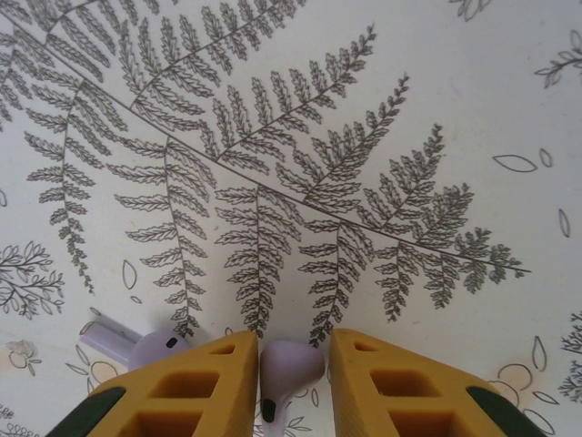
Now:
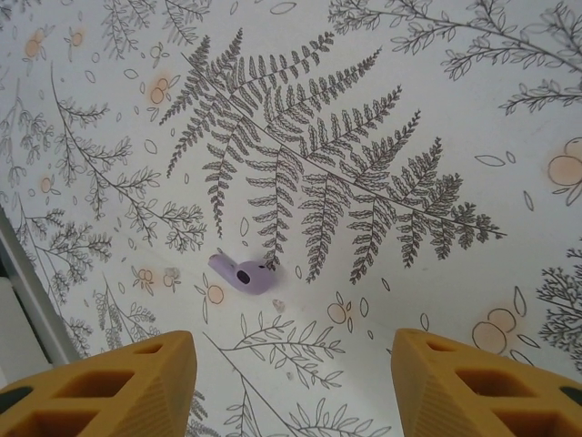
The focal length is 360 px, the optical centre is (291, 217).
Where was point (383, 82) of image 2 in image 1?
[341, 18]
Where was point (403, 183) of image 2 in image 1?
[382, 200]
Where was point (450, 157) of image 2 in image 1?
[456, 157]
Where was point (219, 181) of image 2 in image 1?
[67, 202]
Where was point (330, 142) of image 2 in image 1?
[256, 132]
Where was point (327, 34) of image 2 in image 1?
out of view
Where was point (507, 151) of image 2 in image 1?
[542, 148]
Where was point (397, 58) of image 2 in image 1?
out of view
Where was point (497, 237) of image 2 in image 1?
[518, 275]
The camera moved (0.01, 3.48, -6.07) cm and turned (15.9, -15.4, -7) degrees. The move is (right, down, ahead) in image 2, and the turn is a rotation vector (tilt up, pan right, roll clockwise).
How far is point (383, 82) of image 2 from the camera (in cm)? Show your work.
Same point in image 1: (341, 18)
Lens distortion: small
Without the rotation = (341, 18) rotated by (-15.9, 15.4, 7) degrees = (453, 136)
Disparity in x = 453 − 383 = 70 px
Pixels from centre = 453 − 291 = 162 px
Depth = (focal length × move right − pixels from centre × move ahead) ÷ disparity = (360 × 0.01 − 162 × (-6.07)) ÷ 70 = (3.6 − (-983.34)) ÷ 70 = 986.94 ÷ 70 = 14.1 cm
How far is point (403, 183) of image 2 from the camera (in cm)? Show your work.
Same point in image 1: (382, 200)
Lens distortion: small
Without the rotation = (382, 200) rotated by (-15.9, 15.4, 7) degrees = (496, 326)
Disparity in y = 326 − 183 = 143 px
Pixels from centre = 326 − 217 = 109 px
Depth = (focal length × move down − pixels from centre × move ahead) ÷ disparity = (360 × 3.48 − 109 × (-6.07)) ÷ 143 = (1252.8 − (-661.63)) ÷ 143 = 1914.43 ÷ 143 = 13.4 cm
